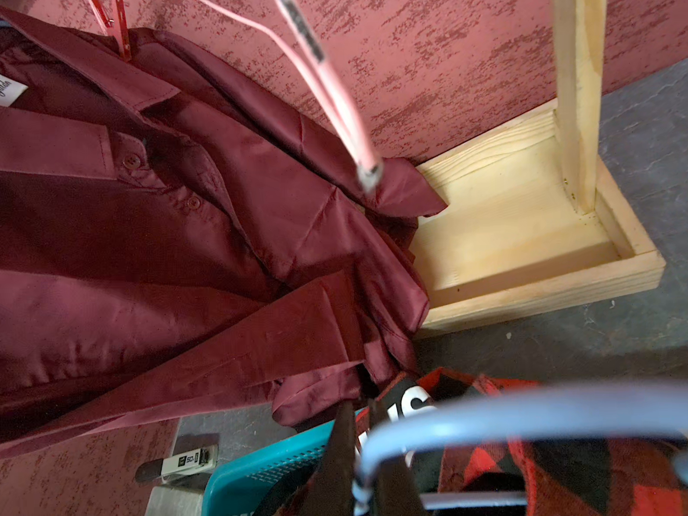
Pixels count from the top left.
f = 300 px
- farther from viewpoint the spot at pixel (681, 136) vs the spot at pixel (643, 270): The spot at pixel (681, 136).
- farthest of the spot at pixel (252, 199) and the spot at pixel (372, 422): The spot at pixel (252, 199).
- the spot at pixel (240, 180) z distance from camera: 14 in.
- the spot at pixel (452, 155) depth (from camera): 17 in.
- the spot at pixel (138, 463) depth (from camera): 25 in.
